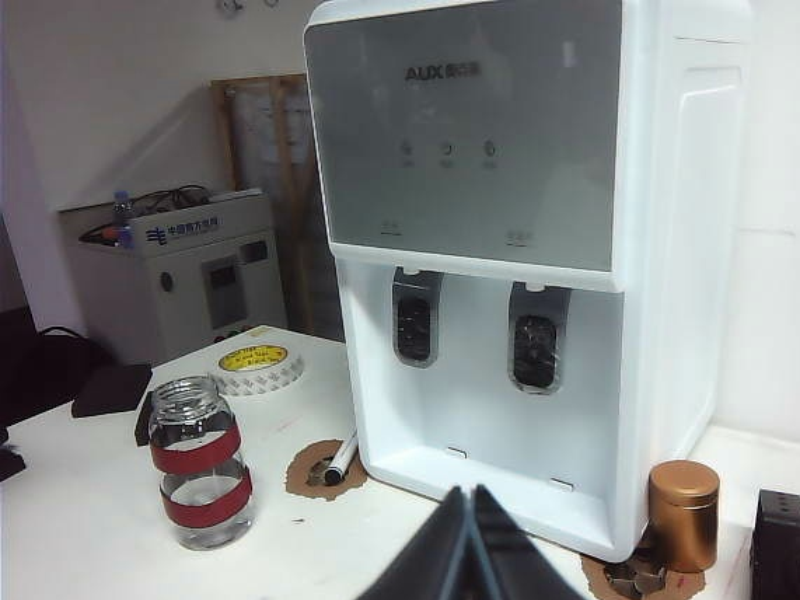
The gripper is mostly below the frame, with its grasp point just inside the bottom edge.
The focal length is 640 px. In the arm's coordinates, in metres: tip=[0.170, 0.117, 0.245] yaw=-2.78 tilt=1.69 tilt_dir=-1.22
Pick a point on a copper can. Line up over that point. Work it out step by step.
Copper can: at (683, 491)
Where the gripper would land: below the image
Error right in the image ~ 0.153 m
Error up in the image ~ 0.284 m
Image right, in the arm's axes = (cos(yaw), sin(yaw)) = (cos(-2.78), sin(-2.78)) = (-0.935, -0.354)
Image up, in the arm's axes = (-sin(yaw), cos(yaw)) = (0.354, -0.935)
Move = error right * image right + error up * image up = 0.153 * (-0.935, -0.354) + 0.284 * (0.354, -0.935) = (-0.043, -0.320) m
Goal = tip + move = (0.170, 0.117) + (-0.043, -0.320) = (0.127, -0.203) m
Distance to move = sqrt((-0.043)**2 + (-0.320)**2) = 0.323 m
Already lined up (within 0.02 m)? 0.323 >= 0.02, so no
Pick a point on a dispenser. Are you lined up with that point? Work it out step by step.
Dispenser: at (527, 157)
Where the gripper would land: below the image
Error right in the image ~ 0.046 m
Error up in the image ~ 0.311 m
Image right, in the arm's axes = (cos(yaw), sin(yaw)) = (cos(-2.78), sin(-2.78)) = (-0.935, -0.354)
Image up, in the arm's axes = (-sin(yaw), cos(yaw)) = (0.354, -0.935)
Move = error right * image right + error up * image up = 0.046 * (-0.935, -0.354) + 0.311 * (0.354, -0.935) = (0.067, -0.307) m
Goal = tip + move = (0.170, 0.117) + (0.067, -0.307) = (0.237, -0.190) m
Distance to move = sqrt(0.067**2 + (-0.307)**2) = 0.314 m
Lined up (within 0.02 m)? 0.314 >= 0.02, so no
